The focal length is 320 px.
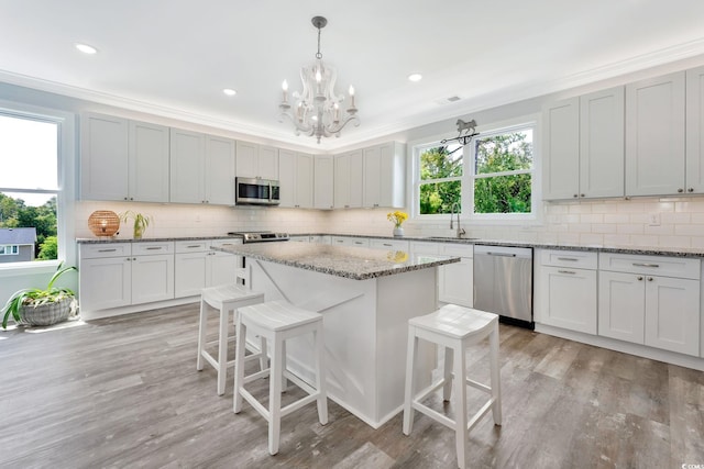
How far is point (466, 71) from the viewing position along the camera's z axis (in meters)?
3.43

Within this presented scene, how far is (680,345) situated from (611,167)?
1.61 meters

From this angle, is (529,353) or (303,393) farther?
(529,353)

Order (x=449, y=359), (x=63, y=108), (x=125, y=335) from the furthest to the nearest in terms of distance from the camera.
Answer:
(x=63, y=108) > (x=125, y=335) > (x=449, y=359)

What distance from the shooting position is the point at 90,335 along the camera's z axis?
313cm

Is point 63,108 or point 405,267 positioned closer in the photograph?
point 405,267

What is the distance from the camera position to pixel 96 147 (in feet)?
12.6

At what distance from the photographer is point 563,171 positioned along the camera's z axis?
3367 mm

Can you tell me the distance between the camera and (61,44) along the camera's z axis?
9.54 feet

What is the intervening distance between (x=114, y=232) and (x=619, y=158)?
5617 mm

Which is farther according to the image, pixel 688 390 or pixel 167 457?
pixel 688 390

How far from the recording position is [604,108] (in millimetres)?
3084

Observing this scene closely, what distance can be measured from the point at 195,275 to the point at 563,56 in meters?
4.87

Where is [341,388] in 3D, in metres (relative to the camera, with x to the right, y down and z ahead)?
(-0.06, 0.94, 1.96)

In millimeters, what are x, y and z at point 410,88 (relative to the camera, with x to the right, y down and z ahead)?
(709, -1764, 3875)

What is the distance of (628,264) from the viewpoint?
2.72 m

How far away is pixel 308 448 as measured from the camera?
5.23 ft

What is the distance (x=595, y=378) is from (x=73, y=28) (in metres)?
4.93

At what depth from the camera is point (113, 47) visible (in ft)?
9.69

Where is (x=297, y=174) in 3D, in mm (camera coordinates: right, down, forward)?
(-989, -1099, 5840)

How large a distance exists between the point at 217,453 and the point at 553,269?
3.15 m

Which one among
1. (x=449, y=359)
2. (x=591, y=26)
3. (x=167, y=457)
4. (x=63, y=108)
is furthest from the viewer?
(x=63, y=108)

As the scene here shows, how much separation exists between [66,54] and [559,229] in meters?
5.37
